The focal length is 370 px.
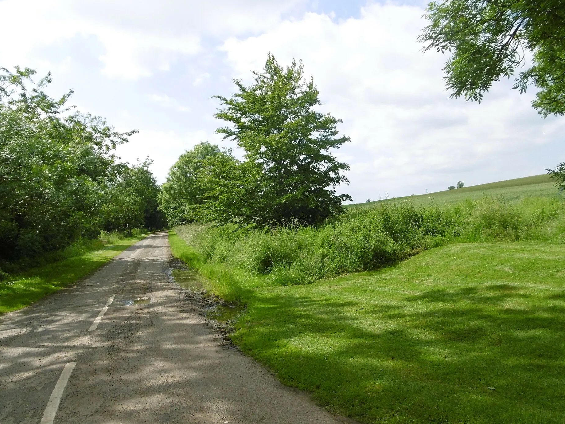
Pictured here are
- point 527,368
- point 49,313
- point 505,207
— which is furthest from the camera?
point 505,207

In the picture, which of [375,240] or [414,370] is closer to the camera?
[414,370]

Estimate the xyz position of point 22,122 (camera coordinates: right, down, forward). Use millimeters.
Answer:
(-12408, -4262, 17367)

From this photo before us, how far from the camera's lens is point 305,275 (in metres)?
13.2

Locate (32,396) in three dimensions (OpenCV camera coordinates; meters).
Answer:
(-3.56, 2.62, 5.09)

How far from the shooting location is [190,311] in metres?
10.6

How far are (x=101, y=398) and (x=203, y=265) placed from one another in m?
14.5

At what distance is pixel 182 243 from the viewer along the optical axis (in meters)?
37.8

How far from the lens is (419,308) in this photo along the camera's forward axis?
796 cm

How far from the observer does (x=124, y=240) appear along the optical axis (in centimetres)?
5319

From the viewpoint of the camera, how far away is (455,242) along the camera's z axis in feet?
46.5

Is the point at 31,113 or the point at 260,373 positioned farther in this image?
the point at 31,113

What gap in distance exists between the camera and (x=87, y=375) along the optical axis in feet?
19.1

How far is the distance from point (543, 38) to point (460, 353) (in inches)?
217

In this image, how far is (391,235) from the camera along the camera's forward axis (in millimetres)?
15538

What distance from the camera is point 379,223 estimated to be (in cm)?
1564

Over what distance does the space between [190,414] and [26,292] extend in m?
13.1

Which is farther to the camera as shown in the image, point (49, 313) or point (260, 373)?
point (49, 313)

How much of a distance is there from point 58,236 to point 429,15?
2366cm

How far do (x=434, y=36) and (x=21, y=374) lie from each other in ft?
32.8

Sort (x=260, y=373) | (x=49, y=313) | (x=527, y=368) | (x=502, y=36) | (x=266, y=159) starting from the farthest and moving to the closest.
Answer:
(x=266, y=159), (x=49, y=313), (x=502, y=36), (x=260, y=373), (x=527, y=368)

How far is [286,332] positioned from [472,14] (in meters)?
7.33

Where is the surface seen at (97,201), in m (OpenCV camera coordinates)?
(-9.94, -0.55, 19.55)
